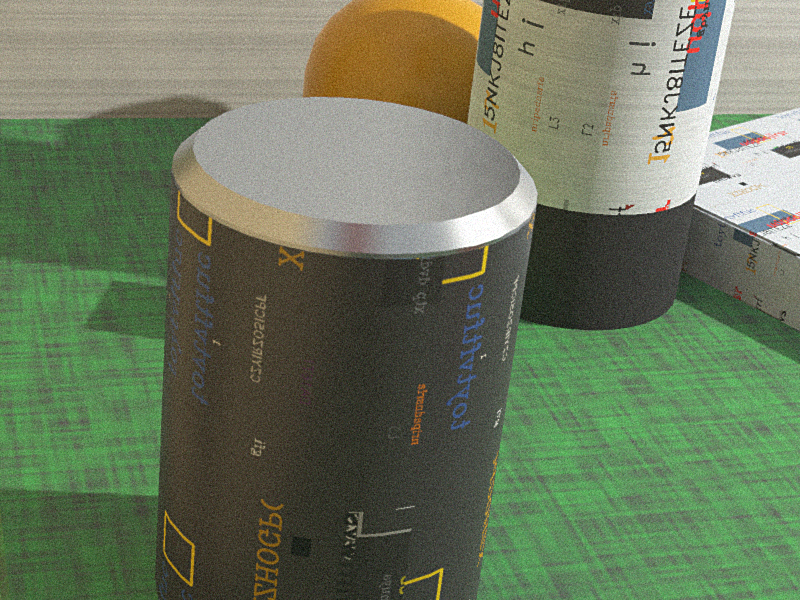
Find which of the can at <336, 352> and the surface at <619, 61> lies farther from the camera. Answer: the surface at <619, 61>
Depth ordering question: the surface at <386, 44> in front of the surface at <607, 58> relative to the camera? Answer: nope
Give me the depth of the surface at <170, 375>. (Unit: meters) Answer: approx. 0.333 m
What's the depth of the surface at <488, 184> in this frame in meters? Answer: approx. 0.319 m
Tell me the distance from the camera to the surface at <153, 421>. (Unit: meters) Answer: approx. 0.435 m
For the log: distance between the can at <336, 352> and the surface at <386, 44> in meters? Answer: approx. 0.258 m
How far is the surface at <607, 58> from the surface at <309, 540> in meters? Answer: approx. 0.201 m
